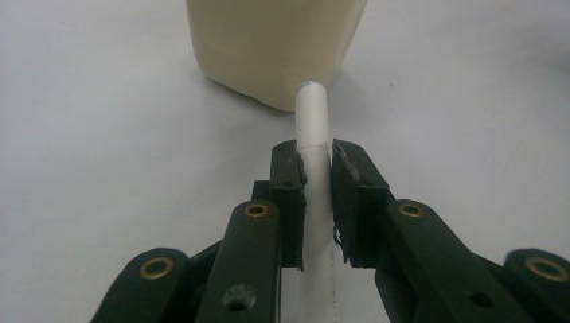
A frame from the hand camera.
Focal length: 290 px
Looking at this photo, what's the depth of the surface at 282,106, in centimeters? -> 16.3
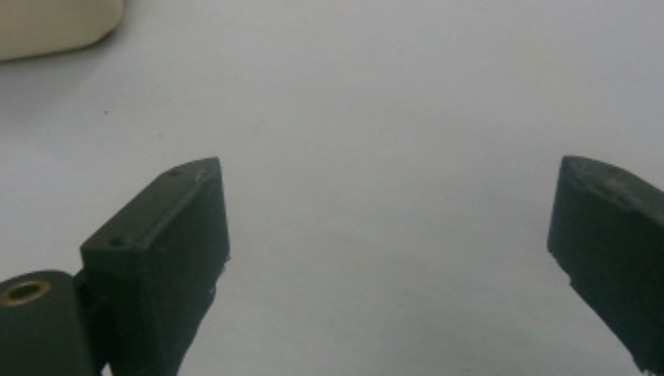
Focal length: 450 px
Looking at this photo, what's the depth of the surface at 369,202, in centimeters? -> 16.6
